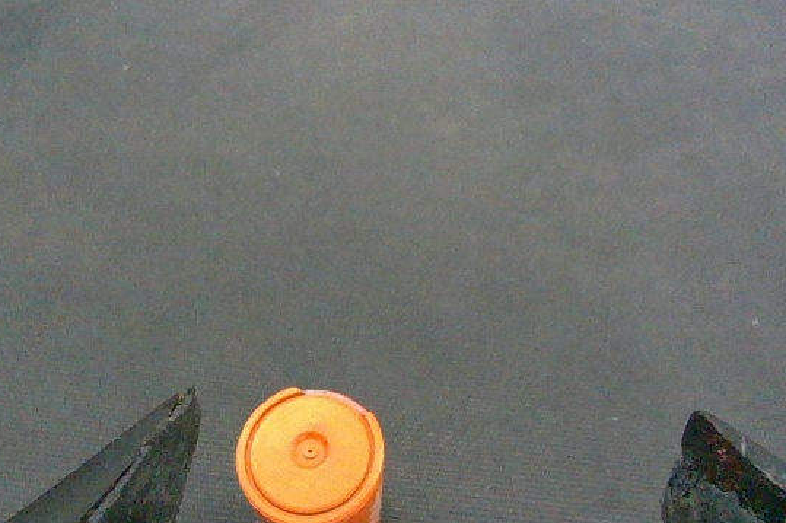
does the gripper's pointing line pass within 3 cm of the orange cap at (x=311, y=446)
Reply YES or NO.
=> NO.
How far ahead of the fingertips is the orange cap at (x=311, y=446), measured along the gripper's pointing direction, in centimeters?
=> Approximately 5.7 cm.
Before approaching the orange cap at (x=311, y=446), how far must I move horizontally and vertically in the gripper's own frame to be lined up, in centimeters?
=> Left: 2.7 cm, down: 6.8 cm.
